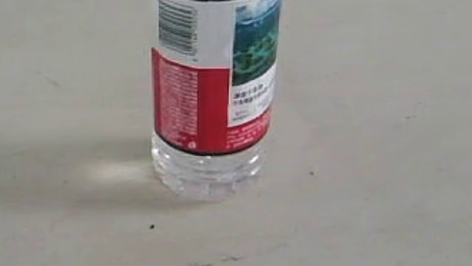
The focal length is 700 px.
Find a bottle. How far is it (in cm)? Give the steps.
Pixel: (218, 62)
Opposite edges: (158, 7), (281, 7)
Apparent span = 281 - 158 = 123 px
Real span: about 5.7 cm
Distance from the camera = focal length * real span / apparent span = 700 * 5.7 / 123 = 32.4 cm
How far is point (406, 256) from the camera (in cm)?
35.3
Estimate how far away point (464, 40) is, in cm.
51.3
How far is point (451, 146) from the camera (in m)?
0.418
